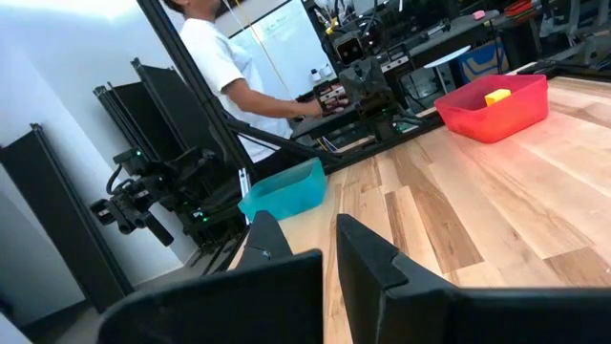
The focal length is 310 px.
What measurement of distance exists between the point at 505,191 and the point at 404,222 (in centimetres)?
13.4

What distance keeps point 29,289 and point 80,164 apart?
1.709 metres

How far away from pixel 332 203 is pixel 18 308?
4401mm

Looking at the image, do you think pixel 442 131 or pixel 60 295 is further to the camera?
pixel 60 295

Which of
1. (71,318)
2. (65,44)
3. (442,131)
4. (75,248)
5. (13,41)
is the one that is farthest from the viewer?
(71,318)

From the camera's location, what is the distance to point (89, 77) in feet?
8.648

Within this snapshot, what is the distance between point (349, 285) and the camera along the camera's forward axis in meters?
0.090

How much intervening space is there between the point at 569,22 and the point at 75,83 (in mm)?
4179

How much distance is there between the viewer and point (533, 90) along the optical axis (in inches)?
19.31

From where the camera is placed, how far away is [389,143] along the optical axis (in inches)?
29.39

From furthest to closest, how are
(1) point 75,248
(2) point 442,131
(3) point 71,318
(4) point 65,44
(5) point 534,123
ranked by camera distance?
(3) point 71,318 > (1) point 75,248 > (4) point 65,44 > (2) point 442,131 > (5) point 534,123

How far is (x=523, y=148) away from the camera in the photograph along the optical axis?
465mm

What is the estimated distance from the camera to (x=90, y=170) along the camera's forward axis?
266.3cm

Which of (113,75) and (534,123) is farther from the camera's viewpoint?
(113,75)

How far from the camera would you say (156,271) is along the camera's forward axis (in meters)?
3.081

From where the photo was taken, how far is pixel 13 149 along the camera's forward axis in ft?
8.411

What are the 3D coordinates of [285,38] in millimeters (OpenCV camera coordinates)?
(-258, -1349, 3131)

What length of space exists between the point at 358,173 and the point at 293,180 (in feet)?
0.526

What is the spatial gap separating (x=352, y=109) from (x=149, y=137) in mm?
2217

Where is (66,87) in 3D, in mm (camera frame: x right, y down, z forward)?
(-2011, -694, 2520)

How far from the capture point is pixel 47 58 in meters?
2.457

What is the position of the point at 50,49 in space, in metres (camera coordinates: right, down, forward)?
(-2.102, -0.988, 2.472)

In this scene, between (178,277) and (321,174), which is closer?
(321,174)
